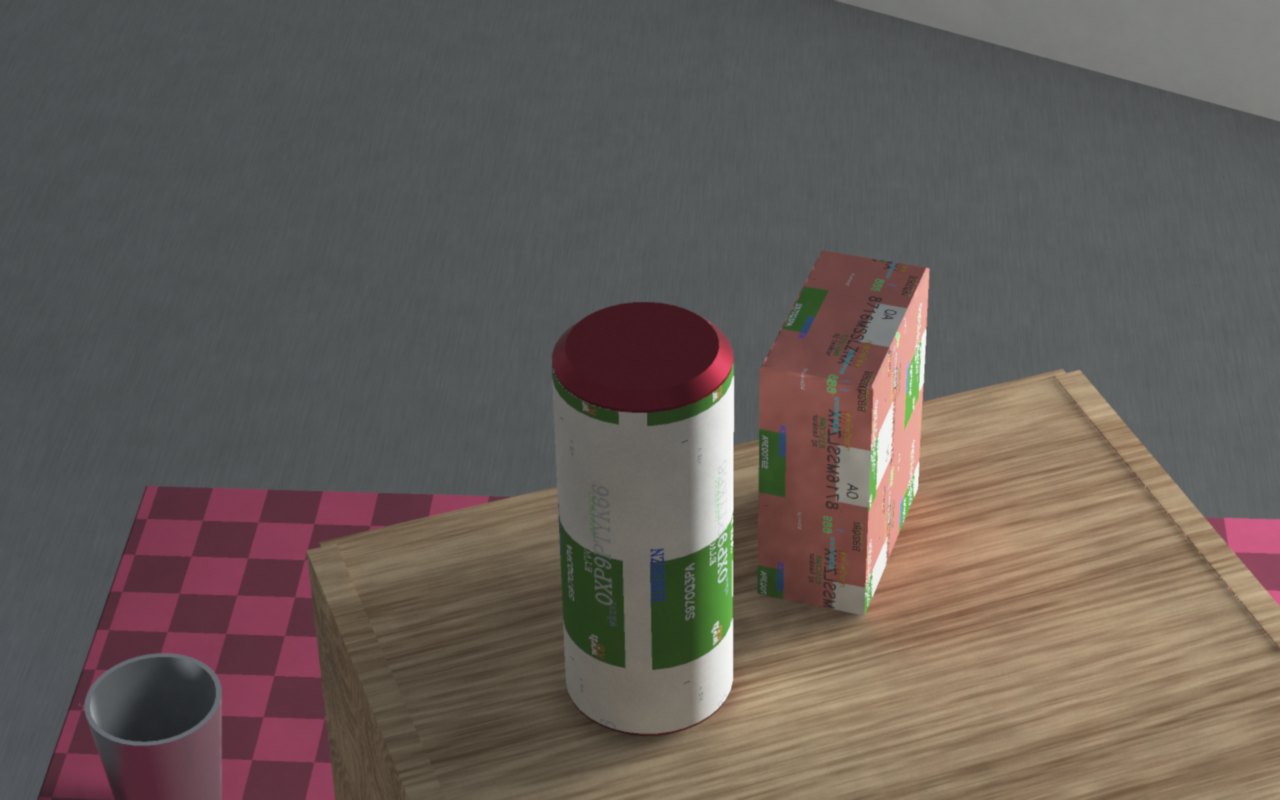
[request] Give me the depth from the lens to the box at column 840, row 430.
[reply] about 865 millimetres
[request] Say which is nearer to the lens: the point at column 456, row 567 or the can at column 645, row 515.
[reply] the can at column 645, row 515
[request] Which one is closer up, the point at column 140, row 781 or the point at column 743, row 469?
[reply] the point at column 743, row 469
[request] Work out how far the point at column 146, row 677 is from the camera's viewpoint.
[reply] about 1562 millimetres
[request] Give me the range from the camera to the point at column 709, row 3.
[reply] about 4277 millimetres
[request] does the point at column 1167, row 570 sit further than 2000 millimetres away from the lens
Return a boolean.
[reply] false
